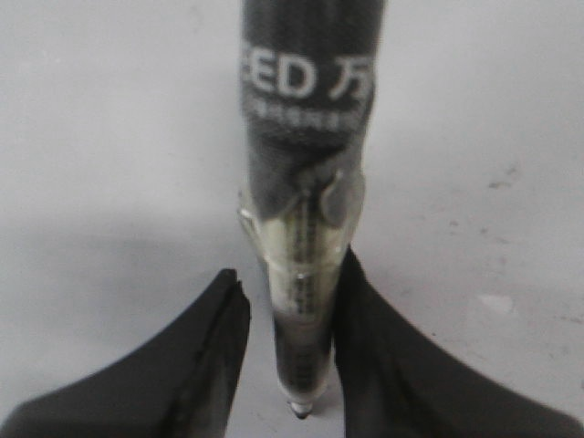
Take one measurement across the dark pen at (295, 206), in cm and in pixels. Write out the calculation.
Physical span ~ 3.0 cm
Edges: (240, 205), (361, 209)
Apparent span = sqrt((361 - 240)**2 + (209 - 205)**2) = 121 px
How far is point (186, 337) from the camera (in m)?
0.080
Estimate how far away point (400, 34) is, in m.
0.094
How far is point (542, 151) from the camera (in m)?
0.100
